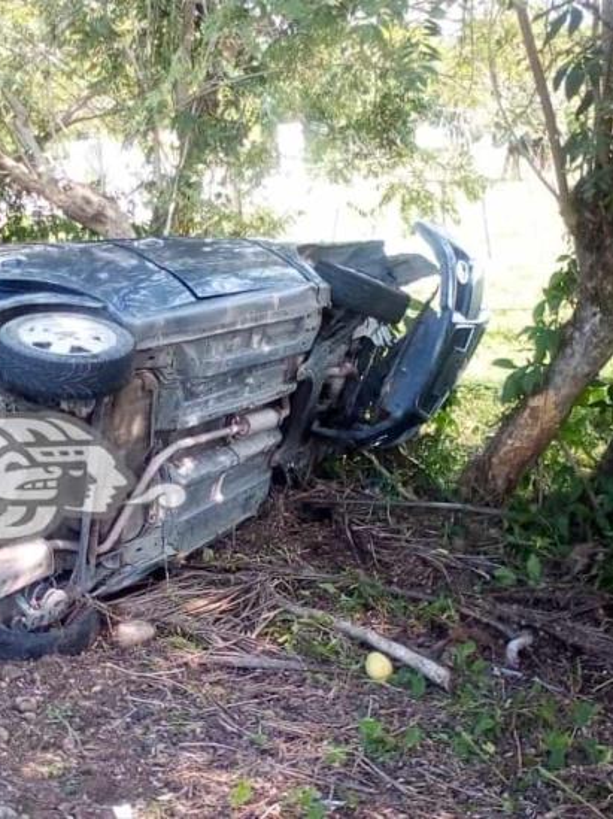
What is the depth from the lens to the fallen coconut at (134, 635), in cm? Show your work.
Edges: (111, 637), (156, 629)
Actual size across the line of sight ~ 15.1 cm
Apparent size = sqrt((156 - 111)**2 + (637 - 629)**2) = 46 px
Focal length ~ 1000 px
Depth = focal length * actual size / apparent size = 1000 * 15.1 / 46 = 328.3 cm
